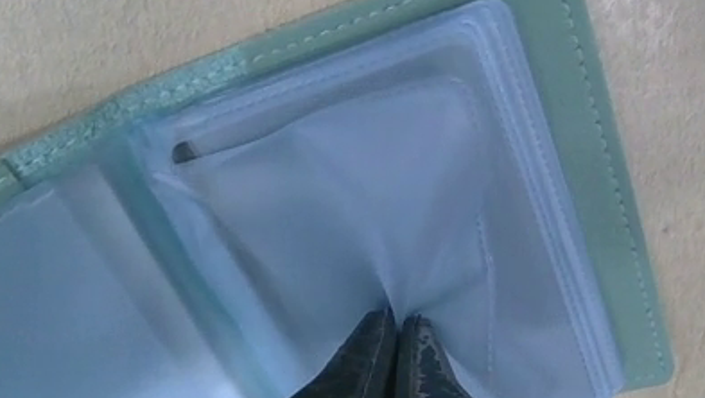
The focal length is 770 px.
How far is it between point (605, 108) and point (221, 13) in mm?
71

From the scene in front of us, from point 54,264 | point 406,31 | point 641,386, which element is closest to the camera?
point 406,31

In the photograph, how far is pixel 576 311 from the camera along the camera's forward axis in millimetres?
160

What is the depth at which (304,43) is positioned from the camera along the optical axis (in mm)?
135

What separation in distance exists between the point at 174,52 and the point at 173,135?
1.4 cm

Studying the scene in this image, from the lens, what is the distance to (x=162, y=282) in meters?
0.156

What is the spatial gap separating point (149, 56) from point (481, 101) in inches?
2.28

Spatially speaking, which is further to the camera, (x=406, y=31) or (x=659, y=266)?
(x=659, y=266)

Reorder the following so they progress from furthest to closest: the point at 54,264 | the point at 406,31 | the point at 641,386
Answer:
the point at 641,386 → the point at 54,264 → the point at 406,31

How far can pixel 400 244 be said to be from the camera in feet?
0.481

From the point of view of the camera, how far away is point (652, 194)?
0.496 feet

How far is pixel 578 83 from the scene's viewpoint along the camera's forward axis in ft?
0.454

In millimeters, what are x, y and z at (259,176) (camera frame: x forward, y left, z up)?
(143, 16, 4)

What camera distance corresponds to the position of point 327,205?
144 mm

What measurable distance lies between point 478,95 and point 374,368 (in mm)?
53

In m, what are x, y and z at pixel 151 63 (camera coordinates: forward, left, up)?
(0.137, 0.034, 0.023)

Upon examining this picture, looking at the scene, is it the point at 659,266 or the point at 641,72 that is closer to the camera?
the point at 641,72

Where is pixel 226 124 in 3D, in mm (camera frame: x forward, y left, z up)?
(139, 22, 13)

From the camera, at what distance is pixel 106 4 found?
5.21 inches

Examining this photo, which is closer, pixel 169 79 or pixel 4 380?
pixel 169 79

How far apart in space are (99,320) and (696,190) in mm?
123

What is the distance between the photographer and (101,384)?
165mm

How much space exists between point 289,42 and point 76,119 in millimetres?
40
